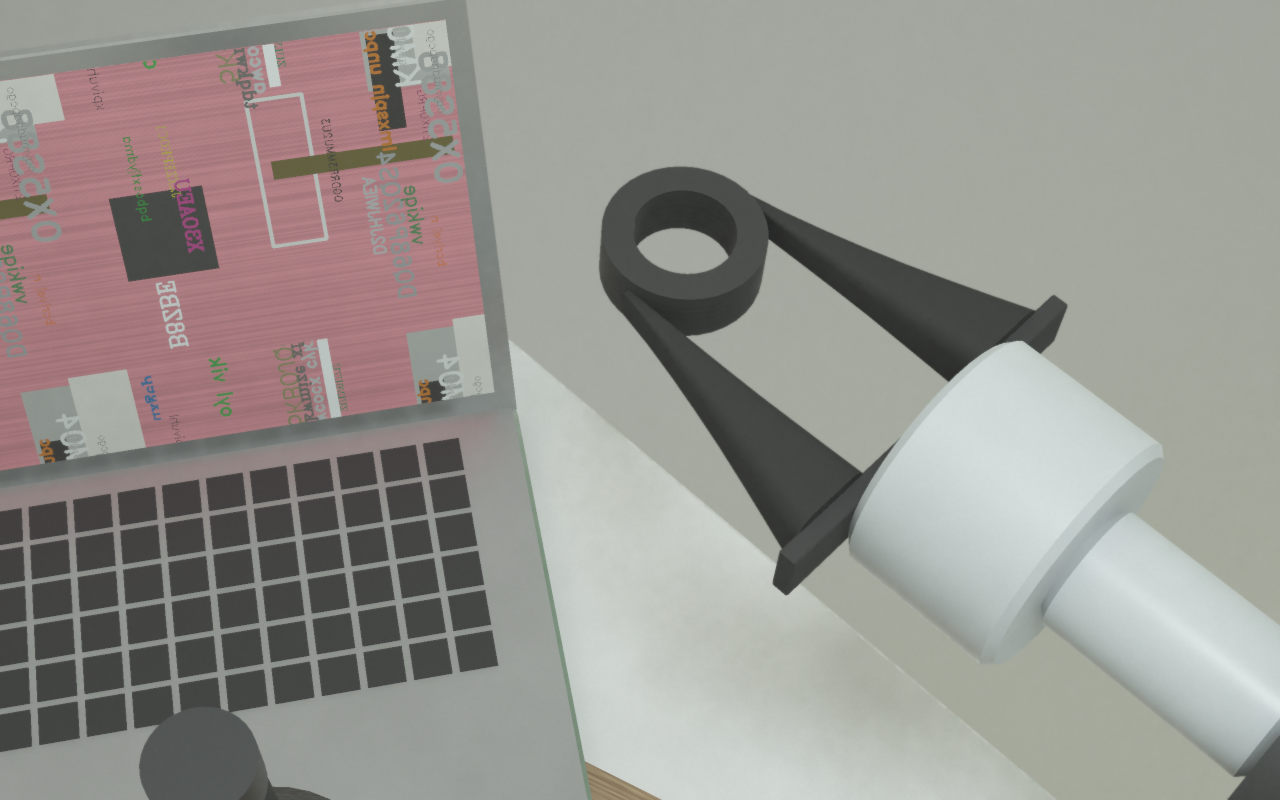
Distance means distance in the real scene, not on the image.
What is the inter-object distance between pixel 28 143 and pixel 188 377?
0.407 ft

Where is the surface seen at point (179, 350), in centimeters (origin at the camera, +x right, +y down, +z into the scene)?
(-19.5, -2.1, 87.2)

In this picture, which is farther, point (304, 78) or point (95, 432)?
point (95, 432)

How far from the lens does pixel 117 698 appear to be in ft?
2.76

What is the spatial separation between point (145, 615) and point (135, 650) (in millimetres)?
16

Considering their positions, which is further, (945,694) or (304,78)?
(945,694)

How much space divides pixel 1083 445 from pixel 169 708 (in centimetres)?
43.5

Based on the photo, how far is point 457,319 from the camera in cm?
88.8

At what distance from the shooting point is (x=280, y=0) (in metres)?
2.09

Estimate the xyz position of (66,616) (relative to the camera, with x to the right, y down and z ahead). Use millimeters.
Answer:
(-240, 90, 861)

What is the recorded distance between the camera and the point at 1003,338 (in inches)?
24.00

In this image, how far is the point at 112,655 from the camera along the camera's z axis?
2.790 ft

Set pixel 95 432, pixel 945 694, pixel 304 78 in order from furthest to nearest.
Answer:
1. pixel 945 694
2. pixel 95 432
3. pixel 304 78

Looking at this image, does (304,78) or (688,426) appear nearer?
(304,78)

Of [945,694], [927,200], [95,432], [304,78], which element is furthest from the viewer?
[927,200]

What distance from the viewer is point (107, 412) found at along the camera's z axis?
2.892ft

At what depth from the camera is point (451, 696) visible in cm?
84.4

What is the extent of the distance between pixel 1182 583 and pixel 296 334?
441mm

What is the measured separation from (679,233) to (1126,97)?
18.73 inches

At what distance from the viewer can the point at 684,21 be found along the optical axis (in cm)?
208.3

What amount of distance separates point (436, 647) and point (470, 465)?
8.8 centimetres

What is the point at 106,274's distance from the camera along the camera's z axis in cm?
84.7

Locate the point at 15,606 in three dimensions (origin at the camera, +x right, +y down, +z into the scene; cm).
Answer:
(-26.1, 8.6, 86.2)
